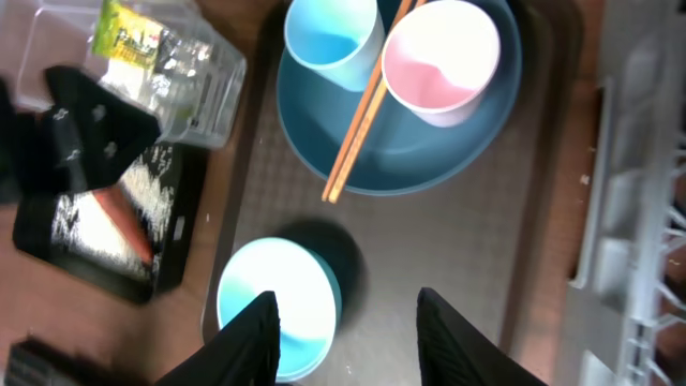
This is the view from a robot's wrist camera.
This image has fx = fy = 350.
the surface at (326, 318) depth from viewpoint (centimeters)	33.0
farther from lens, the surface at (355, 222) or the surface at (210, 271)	surface at (210, 271)
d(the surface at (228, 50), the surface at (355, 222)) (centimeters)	22.1
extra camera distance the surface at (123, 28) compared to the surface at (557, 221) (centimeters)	8.3
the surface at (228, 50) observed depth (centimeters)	36.1
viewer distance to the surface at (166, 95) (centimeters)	33.0
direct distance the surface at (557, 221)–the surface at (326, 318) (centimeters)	21.6
